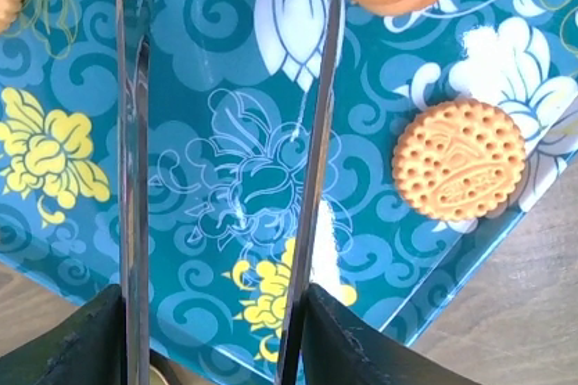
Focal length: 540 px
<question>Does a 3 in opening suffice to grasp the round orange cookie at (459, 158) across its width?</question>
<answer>Yes</answer>
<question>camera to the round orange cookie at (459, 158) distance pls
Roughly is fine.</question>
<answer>Somewhere near 8 in.</answer>
